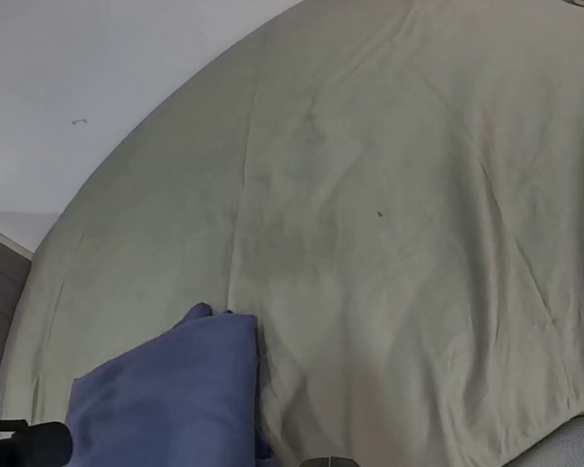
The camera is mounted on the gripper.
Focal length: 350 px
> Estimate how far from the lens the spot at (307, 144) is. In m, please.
around 0.370 m
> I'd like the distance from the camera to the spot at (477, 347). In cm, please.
around 15.9 cm
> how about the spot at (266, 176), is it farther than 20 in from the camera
no
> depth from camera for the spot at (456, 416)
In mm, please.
around 144 mm
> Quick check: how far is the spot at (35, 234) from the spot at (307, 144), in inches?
around 52.5 in
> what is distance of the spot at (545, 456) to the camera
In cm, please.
around 11.2 cm
